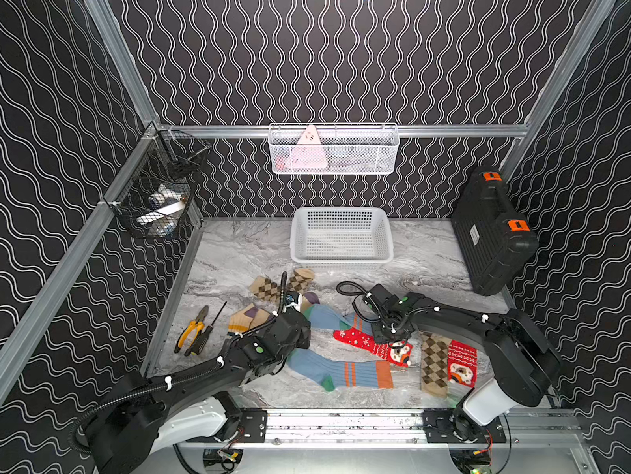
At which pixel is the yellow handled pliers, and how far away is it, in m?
(188, 337), 0.910 m
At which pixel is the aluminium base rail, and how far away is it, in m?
(261, 430), 0.747 m
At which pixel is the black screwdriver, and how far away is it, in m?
(200, 343), 0.878 m
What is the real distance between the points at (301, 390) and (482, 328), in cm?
52.7
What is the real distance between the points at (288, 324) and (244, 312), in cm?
36.4
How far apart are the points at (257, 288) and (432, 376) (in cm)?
60.7
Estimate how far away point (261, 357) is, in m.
0.597
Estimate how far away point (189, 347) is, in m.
0.877
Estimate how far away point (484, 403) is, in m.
0.589
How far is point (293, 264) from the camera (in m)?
1.082
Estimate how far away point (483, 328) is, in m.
0.499
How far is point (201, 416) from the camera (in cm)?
58.1
